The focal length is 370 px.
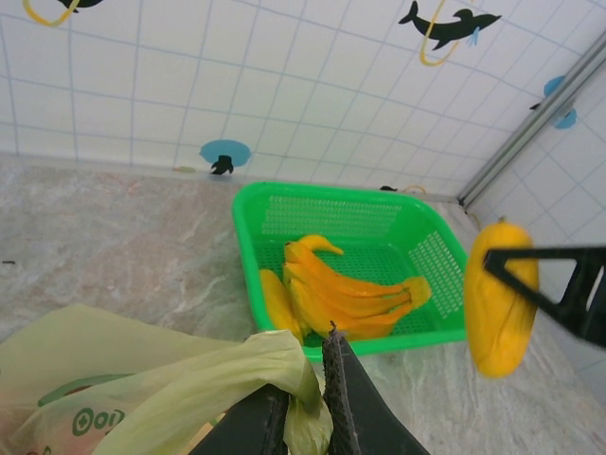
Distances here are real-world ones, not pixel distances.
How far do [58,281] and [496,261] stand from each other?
463 millimetres

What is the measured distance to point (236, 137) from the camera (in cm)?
64.2

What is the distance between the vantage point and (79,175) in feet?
1.79

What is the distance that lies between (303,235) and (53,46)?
16.65 inches

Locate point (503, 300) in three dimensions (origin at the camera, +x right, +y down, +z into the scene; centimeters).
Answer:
(15.1, 5.4, 27.7)

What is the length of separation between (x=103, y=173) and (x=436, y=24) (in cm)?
57.1

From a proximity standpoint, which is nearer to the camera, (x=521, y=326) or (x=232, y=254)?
(x=521, y=326)

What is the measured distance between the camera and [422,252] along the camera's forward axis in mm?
651

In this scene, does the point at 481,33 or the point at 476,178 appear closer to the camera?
the point at 481,33

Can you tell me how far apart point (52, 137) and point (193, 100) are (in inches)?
8.53

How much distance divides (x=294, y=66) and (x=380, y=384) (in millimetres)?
480

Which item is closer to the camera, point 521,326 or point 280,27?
point 521,326

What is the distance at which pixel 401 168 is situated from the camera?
823 mm

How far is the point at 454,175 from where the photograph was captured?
0.90 m

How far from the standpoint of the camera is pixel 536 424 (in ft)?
1.80

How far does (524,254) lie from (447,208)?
63.5 cm

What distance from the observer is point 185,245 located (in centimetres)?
53.4

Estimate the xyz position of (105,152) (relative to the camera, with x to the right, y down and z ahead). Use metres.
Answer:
(-0.316, -0.124, 0.592)

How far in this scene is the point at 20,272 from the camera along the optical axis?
42.5 centimetres

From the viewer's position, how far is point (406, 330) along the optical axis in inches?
22.55

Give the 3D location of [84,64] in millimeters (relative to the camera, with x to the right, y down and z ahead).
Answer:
(-288, -217, 486)

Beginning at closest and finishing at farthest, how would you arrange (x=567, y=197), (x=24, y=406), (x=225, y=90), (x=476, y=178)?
(x=24, y=406) < (x=225, y=90) < (x=567, y=197) < (x=476, y=178)

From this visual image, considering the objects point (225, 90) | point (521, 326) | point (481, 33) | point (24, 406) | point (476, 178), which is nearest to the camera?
point (521, 326)
